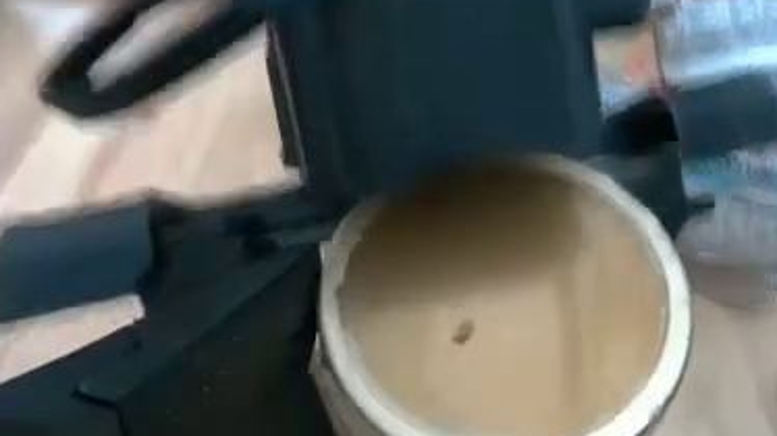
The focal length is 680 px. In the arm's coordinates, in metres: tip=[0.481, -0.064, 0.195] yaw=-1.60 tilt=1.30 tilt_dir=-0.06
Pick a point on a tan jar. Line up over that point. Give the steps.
Tan jar: at (503, 320)
Spot straight below the gripper: (552, 275)
Offset right in the picture ≈ -0.007 m
Offset up in the picture ≈ -0.006 m
Picture right, in the arm's axes = (cos(yaw), sin(yaw)) = (cos(-1.60), sin(-1.60)) = (-0.029, -1.000)
Picture up, in the arm's axes = (-sin(yaw), cos(yaw)) = (1.000, -0.029)
Move = offset right · picture right + offset up · picture up = -0.007 · (-0.029, -1.000) + (-0.006) · (1.000, -0.029) = (-0.006, 0.007) m
New position = tip + move = (0.481, -0.064) + (-0.006, 0.007) = (0.475, -0.057) m
Length of the move = √((-0.006)² + 0.007²) = 0.009 m
Lined up already (within 0.02 m)? 0.009 < 0.02, so yes
